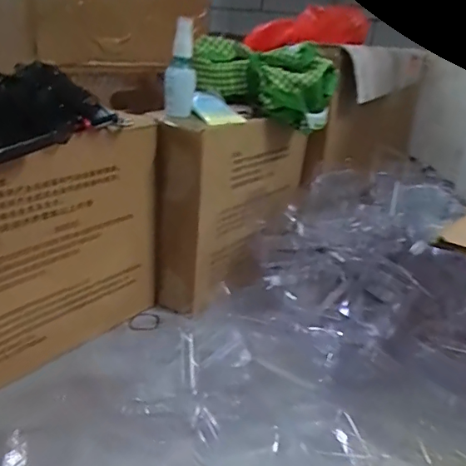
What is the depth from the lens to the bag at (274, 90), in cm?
69.6
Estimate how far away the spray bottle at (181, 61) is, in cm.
61.2
